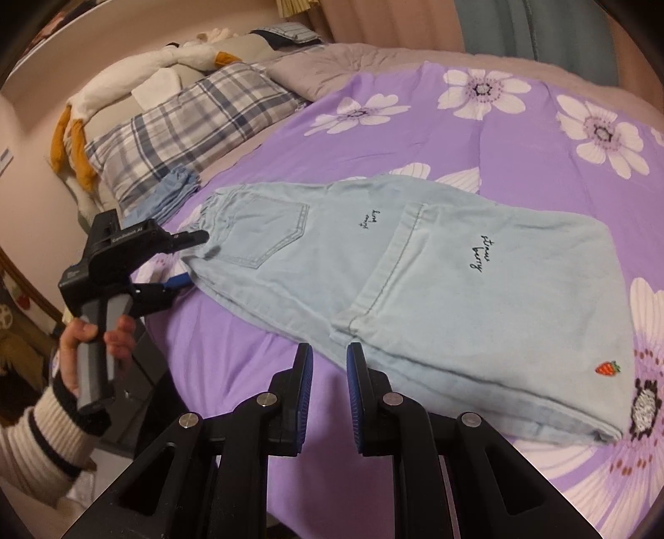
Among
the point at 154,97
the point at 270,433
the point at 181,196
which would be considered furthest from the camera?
the point at 154,97

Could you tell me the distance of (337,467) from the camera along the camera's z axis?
0.114 meters

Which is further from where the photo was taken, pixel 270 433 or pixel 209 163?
pixel 209 163

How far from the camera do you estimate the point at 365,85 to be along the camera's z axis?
0.605 meters

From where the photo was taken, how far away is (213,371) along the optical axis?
0.183 meters

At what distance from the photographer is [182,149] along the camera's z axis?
598 mm

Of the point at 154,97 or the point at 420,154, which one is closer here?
the point at 420,154

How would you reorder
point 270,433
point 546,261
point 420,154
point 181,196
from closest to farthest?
point 270,433 < point 546,261 < point 420,154 < point 181,196

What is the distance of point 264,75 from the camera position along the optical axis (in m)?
0.752

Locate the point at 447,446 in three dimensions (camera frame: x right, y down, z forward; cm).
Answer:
(3.6, 5.4, 6.1)

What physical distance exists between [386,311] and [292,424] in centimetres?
12.1

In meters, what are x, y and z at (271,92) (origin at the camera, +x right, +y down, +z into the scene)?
(-0.210, -0.623, 0.730)

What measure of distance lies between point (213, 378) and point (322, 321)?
0.101 meters

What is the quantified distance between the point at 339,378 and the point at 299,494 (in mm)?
80

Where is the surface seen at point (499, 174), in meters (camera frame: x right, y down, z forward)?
(0.203, -0.120, 0.252)

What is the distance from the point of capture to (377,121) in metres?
0.487

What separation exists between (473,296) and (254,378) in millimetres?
168

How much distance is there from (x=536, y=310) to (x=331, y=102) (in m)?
0.683

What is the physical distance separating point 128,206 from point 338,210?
668 millimetres

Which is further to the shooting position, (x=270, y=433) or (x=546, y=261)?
(x=546, y=261)

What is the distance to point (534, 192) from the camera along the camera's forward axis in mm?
215

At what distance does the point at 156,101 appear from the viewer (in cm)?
62.9

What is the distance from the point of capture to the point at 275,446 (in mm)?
60
